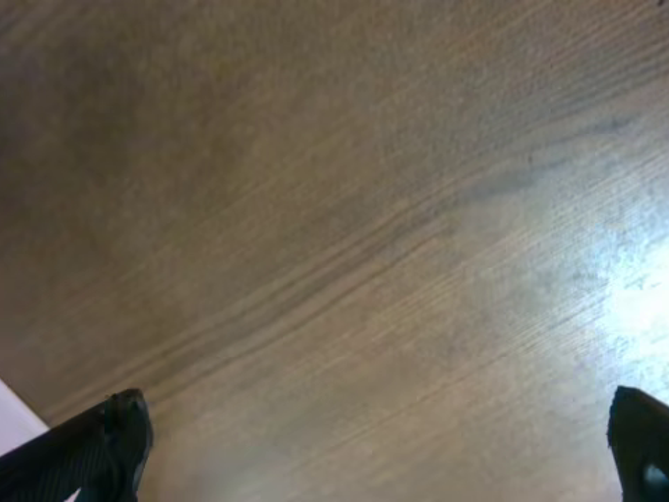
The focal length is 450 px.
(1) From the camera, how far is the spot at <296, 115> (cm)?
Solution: 21 centimetres
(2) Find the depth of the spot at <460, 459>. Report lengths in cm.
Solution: 25 centimetres
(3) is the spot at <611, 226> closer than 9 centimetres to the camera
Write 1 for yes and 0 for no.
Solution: 0
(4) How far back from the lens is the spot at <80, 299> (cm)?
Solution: 24 centimetres
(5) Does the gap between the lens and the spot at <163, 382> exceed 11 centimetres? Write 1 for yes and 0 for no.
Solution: 1
